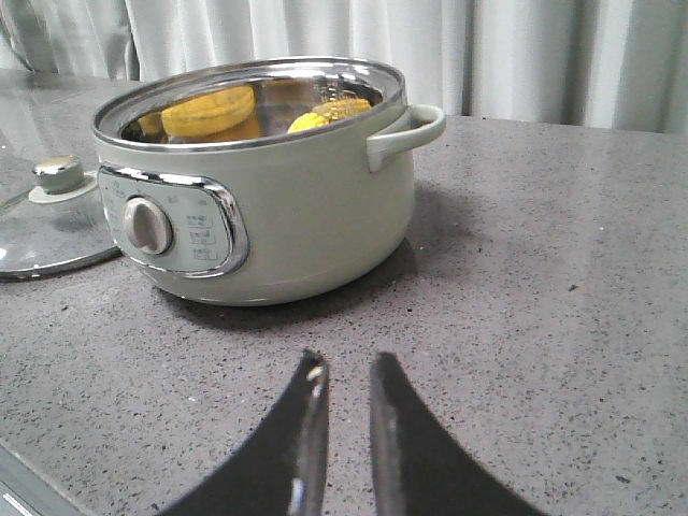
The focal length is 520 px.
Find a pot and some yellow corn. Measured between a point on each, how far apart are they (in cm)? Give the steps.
Pot: pixel (238, 210), depth ≈ 33.0 cm
Yellow corn: pixel (335, 110), depth ≈ 47.6 cm
Offset across the image ≈ 11.6 cm
Depth offset = 47.6 − 33.0 = 14.6 cm
Distance = √(offset across the image² + depth offset²) = √(11.6² + 14.6²) = 18.6 cm
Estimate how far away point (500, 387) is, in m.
0.31
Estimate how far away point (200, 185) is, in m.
0.32
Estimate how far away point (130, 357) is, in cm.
36.0
